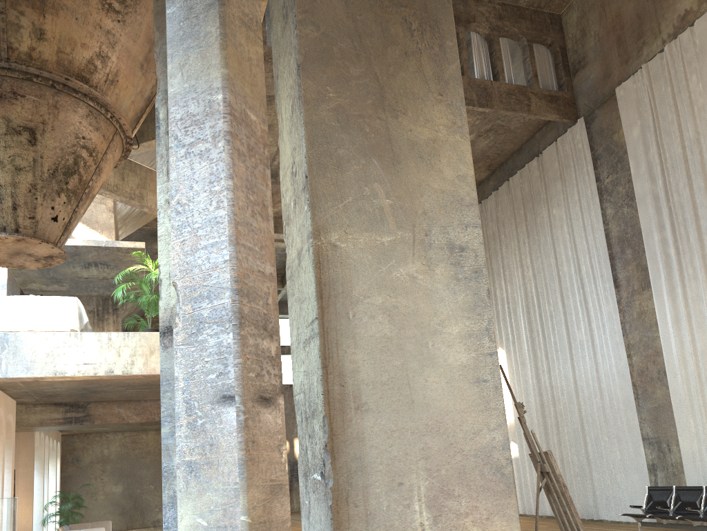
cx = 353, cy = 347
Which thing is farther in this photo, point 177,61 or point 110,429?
point 110,429

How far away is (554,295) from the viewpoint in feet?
46.9

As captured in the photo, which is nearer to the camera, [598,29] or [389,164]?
[389,164]

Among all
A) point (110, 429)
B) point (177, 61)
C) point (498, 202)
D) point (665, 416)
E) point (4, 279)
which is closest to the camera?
point (177, 61)

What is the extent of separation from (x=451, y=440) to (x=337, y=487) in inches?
27.5

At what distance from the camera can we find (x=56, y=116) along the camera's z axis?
5120 millimetres

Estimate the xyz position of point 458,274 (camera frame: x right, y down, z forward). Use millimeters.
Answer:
(623, -435, 3592)

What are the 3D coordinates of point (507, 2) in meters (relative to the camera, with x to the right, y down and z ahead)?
(3.47, -7.79, 13.71)

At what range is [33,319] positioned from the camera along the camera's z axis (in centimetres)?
1009

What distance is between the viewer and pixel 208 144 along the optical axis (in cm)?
250

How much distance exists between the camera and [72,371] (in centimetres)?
952

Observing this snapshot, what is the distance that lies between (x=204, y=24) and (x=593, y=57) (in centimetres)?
1306

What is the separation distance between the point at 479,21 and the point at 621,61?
3.14 meters

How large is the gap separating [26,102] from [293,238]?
9.65 feet

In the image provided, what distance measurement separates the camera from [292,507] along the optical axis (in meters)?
26.4

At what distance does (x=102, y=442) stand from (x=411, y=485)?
2356 cm

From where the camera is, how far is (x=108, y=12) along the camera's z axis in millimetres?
5208

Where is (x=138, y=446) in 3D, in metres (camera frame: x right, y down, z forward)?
(-8.71, 4.02, 24.58)

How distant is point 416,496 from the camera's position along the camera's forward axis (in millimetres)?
3208

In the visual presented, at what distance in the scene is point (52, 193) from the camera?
17.3 ft

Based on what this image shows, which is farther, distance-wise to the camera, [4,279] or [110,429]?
[110,429]

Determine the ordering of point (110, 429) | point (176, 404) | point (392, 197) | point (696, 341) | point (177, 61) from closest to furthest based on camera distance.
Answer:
1. point (176, 404)
2. point (177, 61)
3. point (392, 197)
4. point (696, 341)
5. point (110, 429)

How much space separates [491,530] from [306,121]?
2.52 m
